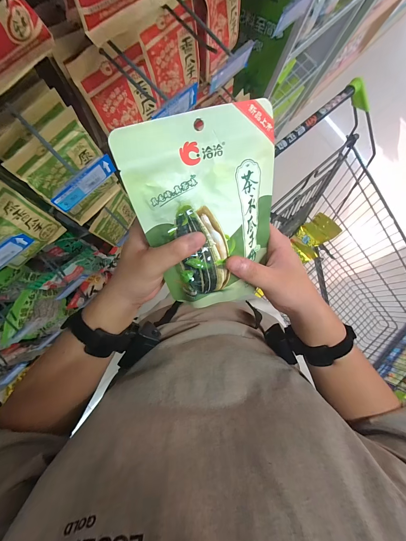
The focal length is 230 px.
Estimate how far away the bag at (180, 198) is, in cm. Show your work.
Edge pixels: (195, 109), (197, 307)
True size: about 21.3 cm
Apparent size = sqrt((197 - 195)^2 + (307 - 109)^2) = 198 px
Distance from the camera = focal length * true size / apparent size = 230 * 21.3 / 198 = 24.7 cm
